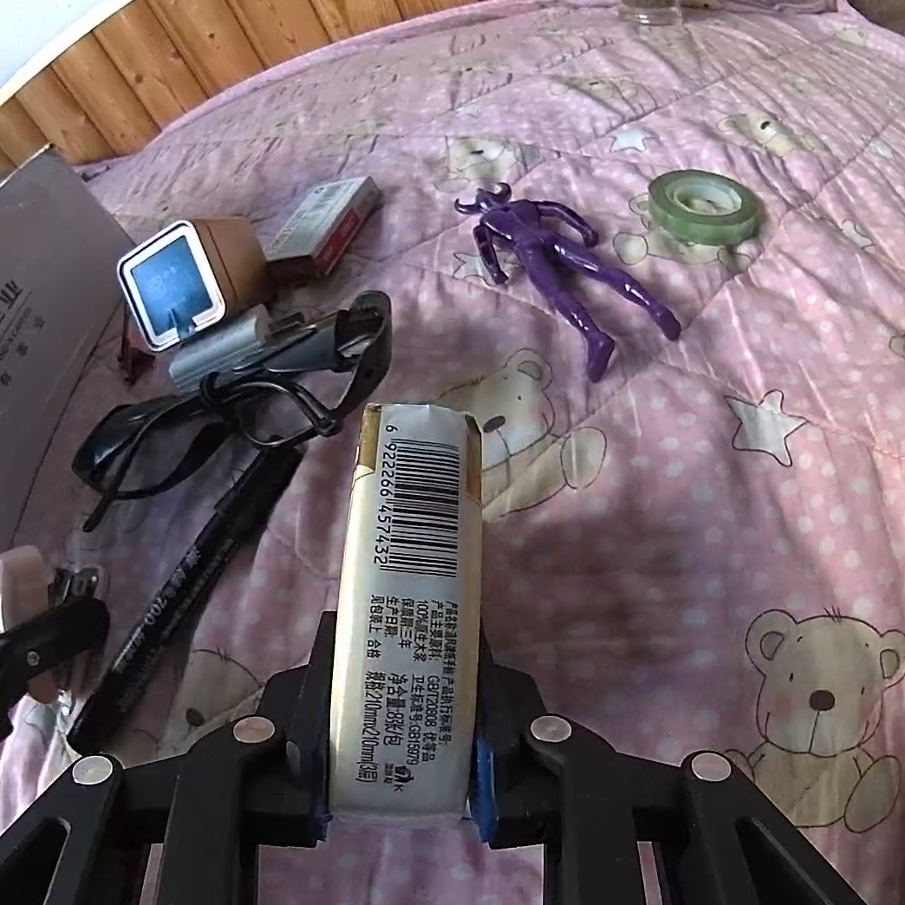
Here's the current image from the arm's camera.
> Camera-wise, the tissue pack or the pink bear bedspread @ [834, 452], which is closer?
The tissue pack
> How far does the green tape roll lie from the point of view of this shot? Roughly is fine.
Approx. 0.18 m
> More than 0.05 m wide: is that true of the tissue pack? (Y/N)
N
> How far is the green tape roll @ [705, 209] to the pink bear bedspread? Roughly is fine.
Approx. 0.12 m
